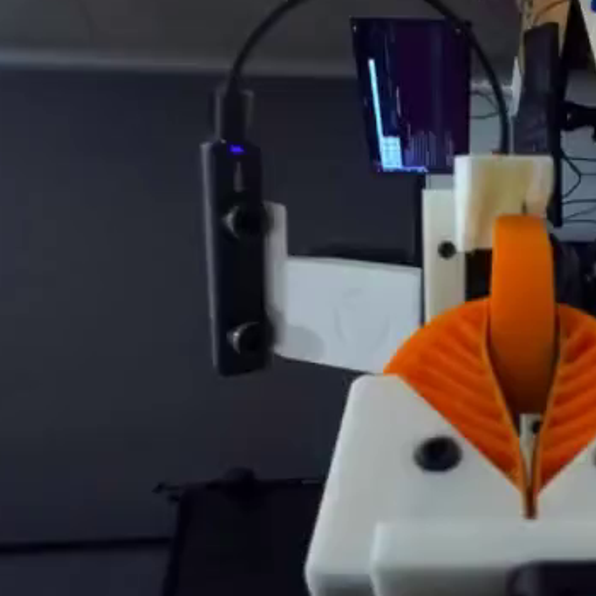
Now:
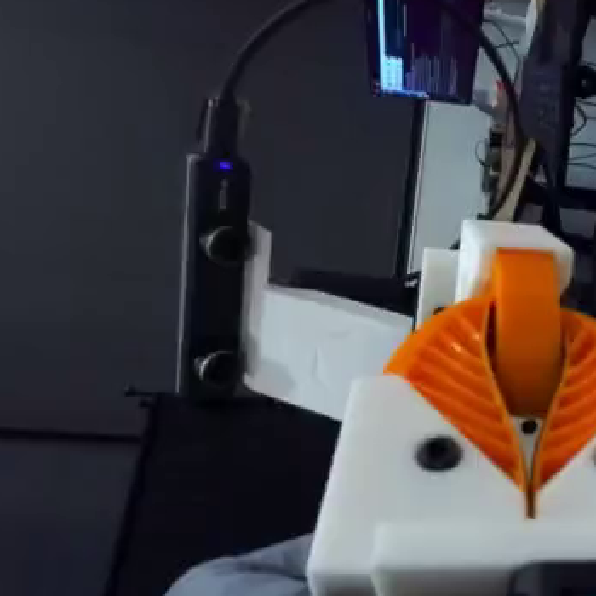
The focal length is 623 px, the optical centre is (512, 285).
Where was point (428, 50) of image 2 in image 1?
[423, 126]
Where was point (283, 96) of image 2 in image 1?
[291, 189]
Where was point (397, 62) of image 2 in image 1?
[395, 141]
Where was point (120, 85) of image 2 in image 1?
[138, 197]
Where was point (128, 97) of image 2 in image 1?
[146, 207]
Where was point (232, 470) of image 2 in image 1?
[265, 556]
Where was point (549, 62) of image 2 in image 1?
[534, 98]
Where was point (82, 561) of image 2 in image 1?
out of view
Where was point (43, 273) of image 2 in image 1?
[71, 381]
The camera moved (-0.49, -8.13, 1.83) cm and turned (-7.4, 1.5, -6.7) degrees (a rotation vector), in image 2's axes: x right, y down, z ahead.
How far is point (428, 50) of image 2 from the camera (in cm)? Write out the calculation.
Match in image 1: (423, 126)
Lens distortion: small
With the camera's turn undone = (423, 126) rotated by (7.4, -1.5, 6.7) degrees = (427, 25)
Parallax in y = 25 - 50 = -25 px
Pixels from centre = 25 - 285 = -260 px
Depth = (focal length * move down - pixels from centre * move ahead) / parallax = (623 * (-8.13) - (-260) * 1.83) / (-25) = (-5064.99 - (-475.8)) / (-25) = -4589.19 / (-25) = 183.6 cm
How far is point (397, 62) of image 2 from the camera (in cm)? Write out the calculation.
Match in image 1: (395, 141)
Lens distortion: small
With the camera's turn undone = (395, 141) rotated by (7.4, -1.5, 6.7) degrees = (396, 38)
Parallax in y = 38 - 62 = -24 px
Pixels from centre = 38 - 285 = -247 px
Depth = (focal length * move down - pixels from centre * move ahead) / parallax = (623 * (-8.13) - (-247) * 1.83) / (-24) = (-5064.99 - (-452.01)) / (-24) = -4612.98 / (-24) = 192.2 cm
